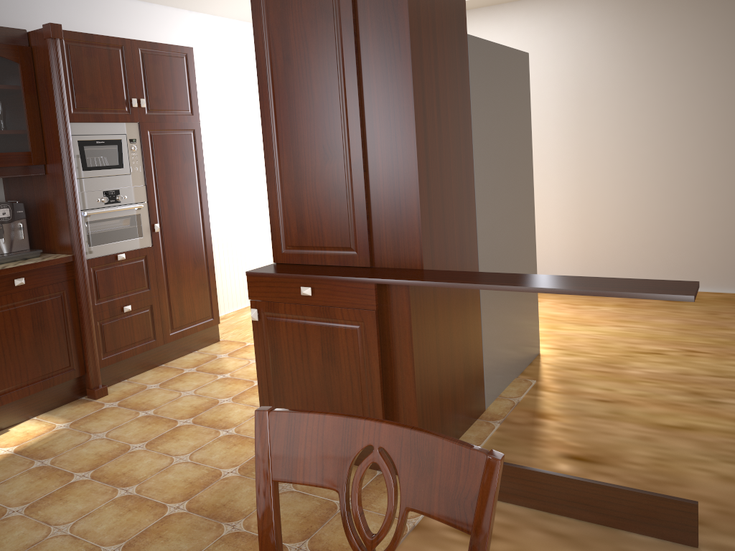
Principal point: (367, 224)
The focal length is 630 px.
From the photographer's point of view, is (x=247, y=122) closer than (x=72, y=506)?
No

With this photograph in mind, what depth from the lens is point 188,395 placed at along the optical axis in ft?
11.4

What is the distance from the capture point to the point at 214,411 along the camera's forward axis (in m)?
3.24

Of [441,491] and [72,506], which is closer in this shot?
[441,491]

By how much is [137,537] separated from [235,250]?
11.0 feet

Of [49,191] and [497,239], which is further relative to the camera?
[49,191]

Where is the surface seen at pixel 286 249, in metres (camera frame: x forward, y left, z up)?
(2.77, 0.36, -0.11)

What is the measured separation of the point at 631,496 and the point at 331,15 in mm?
2006

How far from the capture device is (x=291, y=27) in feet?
8.48

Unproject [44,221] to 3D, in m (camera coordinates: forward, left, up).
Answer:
(3.57, 1.82, 0.02)

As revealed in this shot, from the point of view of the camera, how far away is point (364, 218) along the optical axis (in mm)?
2531

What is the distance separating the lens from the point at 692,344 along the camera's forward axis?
148 inches

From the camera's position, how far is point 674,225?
5032 millimetres

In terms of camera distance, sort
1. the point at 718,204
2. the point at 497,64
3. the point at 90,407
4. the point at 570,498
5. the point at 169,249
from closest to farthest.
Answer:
1. the point at 570,498
2. the point at 497,64
3. the point at 90,407
4. the point at 169,249
5. the point at 718,204

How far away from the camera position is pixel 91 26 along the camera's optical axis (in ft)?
13.9

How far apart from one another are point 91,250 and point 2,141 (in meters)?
0.73

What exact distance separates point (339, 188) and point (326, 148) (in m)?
0.17

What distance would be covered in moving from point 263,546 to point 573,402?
8.40 feet

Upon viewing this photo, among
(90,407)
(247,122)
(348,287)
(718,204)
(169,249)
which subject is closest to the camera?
(348,287)

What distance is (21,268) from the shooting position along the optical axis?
3.20 m

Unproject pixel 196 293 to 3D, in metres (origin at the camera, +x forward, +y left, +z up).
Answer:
(4.26, 1.15, -0.46)

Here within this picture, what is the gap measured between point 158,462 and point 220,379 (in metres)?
0.98

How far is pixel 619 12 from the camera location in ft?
16.5
